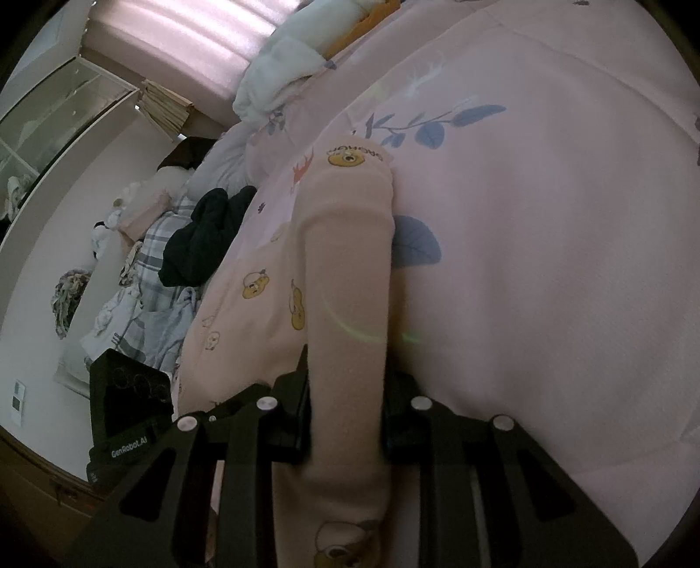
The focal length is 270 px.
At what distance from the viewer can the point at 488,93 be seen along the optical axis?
14.7 cm

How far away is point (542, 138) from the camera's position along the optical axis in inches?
3.85

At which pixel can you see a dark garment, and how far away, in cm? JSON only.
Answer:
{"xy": [205, 236], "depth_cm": 58.0}

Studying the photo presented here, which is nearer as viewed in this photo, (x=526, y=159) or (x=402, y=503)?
(x=402, y=503)

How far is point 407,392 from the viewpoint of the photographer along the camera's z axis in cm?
8.7

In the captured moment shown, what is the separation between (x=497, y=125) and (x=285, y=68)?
0.575 meters

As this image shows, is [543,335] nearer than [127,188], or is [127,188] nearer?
[543,335]

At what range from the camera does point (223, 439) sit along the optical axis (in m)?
0.068

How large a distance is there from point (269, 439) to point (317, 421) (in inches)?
0.70

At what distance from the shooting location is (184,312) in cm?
52.6

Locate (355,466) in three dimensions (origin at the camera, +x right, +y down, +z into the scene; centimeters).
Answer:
(0.2, 6.1, 7.6)

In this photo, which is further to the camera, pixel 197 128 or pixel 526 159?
pixel 197 128

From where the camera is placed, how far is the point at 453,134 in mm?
156

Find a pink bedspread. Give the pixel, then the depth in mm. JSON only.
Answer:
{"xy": [546, 218], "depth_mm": 85}

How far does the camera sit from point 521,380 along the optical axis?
71 millimetres

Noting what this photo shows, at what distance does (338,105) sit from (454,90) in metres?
0.322

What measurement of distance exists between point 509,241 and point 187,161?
1485 millimetres

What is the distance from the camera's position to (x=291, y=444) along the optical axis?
0.069 metres

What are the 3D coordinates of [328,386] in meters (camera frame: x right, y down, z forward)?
(-0.007, 0.035, 0.088)
